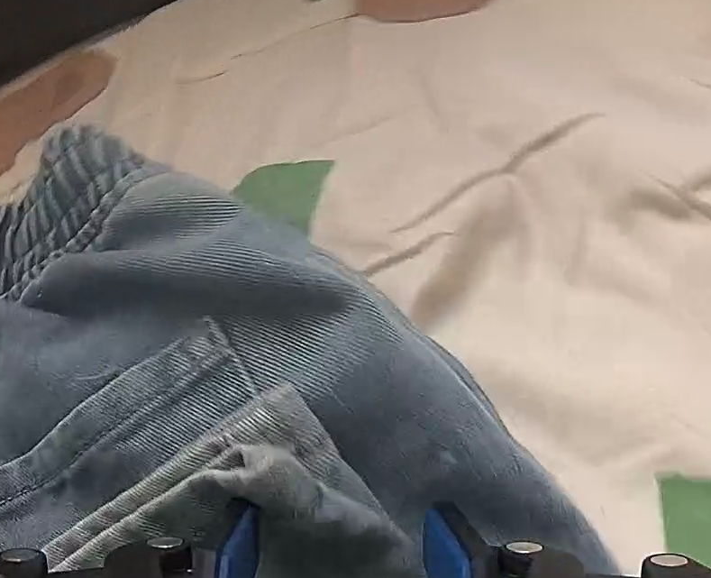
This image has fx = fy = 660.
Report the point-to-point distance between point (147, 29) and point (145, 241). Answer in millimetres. 246
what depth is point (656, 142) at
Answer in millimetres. 258
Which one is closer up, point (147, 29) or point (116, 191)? point (116, 191)
